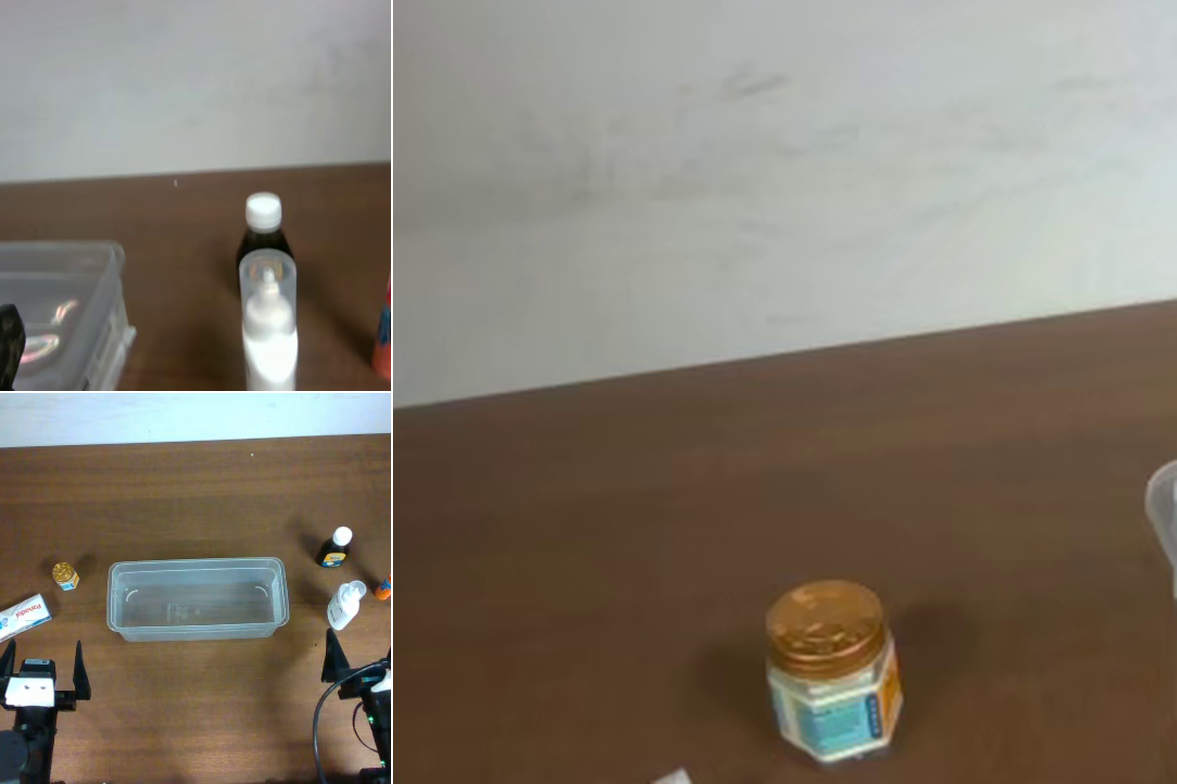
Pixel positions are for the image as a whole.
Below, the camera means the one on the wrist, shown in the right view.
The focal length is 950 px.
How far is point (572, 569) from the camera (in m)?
0.45
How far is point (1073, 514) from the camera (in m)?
0.43
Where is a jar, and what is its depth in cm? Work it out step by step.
Pixel: (834, 671)
Endpoints: (821, 580), (844, 759)
Size in pixels = √((844 - 821)² + (759 - 580)²) = 180 px
Physical size ≈ 6.0 cm
Distance = focal length × physical size / size in pixels = 950 × 6.0 / 180 = 31.7 cm
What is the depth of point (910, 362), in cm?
60.3
